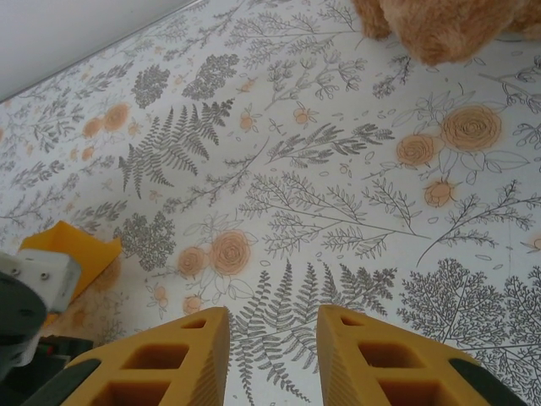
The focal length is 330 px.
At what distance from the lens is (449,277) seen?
0.222 m

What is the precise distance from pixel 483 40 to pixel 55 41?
571 mm

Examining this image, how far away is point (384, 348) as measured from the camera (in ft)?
0.237

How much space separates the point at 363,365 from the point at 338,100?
0.269 m

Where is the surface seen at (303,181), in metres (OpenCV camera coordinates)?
(0.027, -0.018, 0.287)

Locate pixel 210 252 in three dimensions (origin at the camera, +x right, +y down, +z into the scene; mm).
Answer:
(-55, 45, 302)

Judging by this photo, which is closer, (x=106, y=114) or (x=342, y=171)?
(x=342, y=171)

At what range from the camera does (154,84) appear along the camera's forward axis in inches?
16.04

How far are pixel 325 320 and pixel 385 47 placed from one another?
285 mm

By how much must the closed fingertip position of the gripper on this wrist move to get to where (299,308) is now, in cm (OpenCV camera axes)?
(2.1, 4.7, 16.1)

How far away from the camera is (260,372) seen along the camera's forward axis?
251 mm

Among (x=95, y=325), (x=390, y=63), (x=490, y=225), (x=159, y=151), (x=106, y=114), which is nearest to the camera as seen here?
(x=490, y=225)

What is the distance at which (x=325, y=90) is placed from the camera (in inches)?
12.09

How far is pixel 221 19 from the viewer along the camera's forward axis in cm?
39.5

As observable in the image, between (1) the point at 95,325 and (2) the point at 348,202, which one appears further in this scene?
(1) the point at 95,325

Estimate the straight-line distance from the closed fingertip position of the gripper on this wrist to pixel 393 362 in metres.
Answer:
0.033

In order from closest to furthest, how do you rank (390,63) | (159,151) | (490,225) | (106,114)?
(490,225)
(390,63)
(159,151)
(106,114)

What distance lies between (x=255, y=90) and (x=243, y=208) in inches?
4.93

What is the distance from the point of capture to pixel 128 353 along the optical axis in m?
0.067

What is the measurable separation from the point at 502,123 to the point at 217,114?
25.2 cm

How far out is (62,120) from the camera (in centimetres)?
46.2

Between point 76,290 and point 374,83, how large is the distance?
351 millimetres

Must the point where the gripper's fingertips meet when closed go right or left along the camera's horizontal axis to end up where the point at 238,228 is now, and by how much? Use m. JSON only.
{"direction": "left", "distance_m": 0.029}

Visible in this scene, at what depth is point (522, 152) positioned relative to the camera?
0.748 ft

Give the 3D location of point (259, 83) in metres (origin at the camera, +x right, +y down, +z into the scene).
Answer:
(-0.012, -0.122, 0.341)

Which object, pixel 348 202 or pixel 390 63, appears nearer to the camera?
pixel 348 202

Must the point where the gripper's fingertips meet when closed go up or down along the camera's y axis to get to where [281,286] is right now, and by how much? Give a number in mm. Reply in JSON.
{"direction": "down", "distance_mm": 33}
